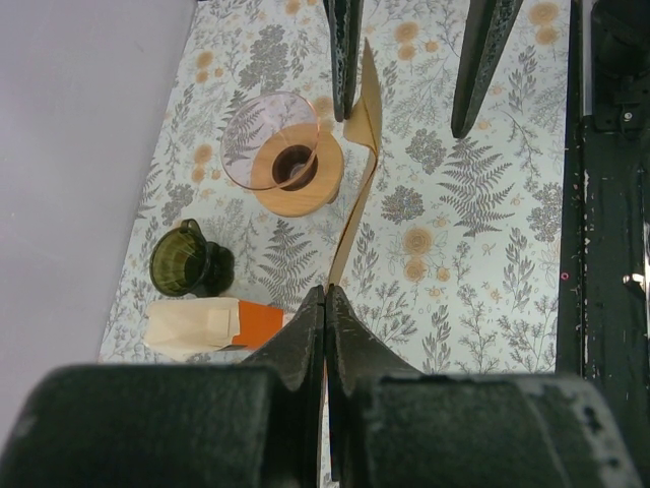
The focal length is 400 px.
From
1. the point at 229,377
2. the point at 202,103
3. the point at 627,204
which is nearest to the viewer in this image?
the point at 229,377

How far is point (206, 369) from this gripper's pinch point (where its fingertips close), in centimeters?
11.6

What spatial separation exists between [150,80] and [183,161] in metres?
0.183

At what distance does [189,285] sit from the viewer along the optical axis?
0.617 meters

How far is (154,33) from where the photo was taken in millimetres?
775

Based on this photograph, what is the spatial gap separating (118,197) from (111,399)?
787 millimetres

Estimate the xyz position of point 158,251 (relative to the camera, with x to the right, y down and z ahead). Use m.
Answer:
(-0.264, 0.010, 0.607)

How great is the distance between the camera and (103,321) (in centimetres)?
70.4

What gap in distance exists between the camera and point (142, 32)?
2.458 feet

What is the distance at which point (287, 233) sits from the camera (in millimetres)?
631

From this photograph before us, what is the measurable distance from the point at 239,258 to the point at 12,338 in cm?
34.0

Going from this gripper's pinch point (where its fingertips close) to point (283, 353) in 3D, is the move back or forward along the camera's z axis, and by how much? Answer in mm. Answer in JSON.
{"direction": "back", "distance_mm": 63}

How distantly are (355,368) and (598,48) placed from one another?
2.068ft

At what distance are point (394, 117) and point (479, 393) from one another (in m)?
0.631

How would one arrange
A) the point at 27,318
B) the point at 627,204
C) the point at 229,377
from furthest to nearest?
the point at 27,318 → the point at 627,204 → the point at 229,377

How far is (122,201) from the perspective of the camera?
72.9 cm

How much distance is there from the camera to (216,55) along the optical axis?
0.788m

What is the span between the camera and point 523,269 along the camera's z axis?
504 mm

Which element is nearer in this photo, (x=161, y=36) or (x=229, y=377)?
(x=229, y=377)

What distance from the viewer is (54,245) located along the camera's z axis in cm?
61.7

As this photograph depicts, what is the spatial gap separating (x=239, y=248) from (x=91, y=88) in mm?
367

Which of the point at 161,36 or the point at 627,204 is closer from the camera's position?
the point at 627,204

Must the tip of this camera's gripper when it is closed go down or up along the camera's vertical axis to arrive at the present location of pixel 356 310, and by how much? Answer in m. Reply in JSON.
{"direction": "down", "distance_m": 0.073}

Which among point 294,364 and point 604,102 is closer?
point 294,364

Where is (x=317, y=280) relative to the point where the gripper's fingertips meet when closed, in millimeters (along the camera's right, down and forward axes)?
(-18, 32, 445)

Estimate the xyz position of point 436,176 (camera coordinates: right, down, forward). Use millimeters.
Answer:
(151, -99, 573)

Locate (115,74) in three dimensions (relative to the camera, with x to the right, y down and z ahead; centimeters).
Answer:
(-38.4, -30.3, 70.1)
